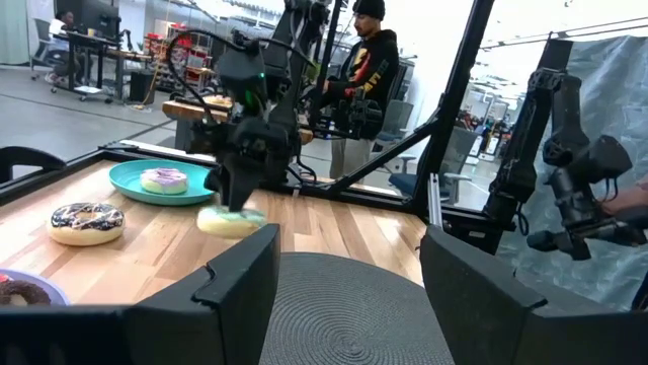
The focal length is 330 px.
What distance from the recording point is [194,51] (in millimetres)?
4110

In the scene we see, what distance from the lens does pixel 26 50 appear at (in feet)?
13.731

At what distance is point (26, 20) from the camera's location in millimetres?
4108

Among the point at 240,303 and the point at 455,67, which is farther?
the point at 455,67

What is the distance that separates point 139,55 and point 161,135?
156.2 centimetres

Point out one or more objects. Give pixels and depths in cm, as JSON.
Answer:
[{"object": "white-purple donut", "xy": [163, 180], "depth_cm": 55.9}]

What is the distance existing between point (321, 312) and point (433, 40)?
404.5 centimetres

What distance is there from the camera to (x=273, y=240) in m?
0.092

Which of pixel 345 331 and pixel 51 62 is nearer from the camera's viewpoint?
pixel 345 331

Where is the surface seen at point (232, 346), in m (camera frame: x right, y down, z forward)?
(-0.019, 0.032, 0.065)

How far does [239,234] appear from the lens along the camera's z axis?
429mm

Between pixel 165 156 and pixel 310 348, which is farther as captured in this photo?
pixel 165 156

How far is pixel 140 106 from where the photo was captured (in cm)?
456.7

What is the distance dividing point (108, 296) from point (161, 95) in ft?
16.357

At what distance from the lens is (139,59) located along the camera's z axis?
14.170 feet

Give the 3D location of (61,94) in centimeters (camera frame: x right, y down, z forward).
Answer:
(-347.1, -118.3, 424.3)

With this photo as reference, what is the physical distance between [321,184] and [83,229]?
493 millimetres

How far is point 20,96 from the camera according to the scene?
3692mm
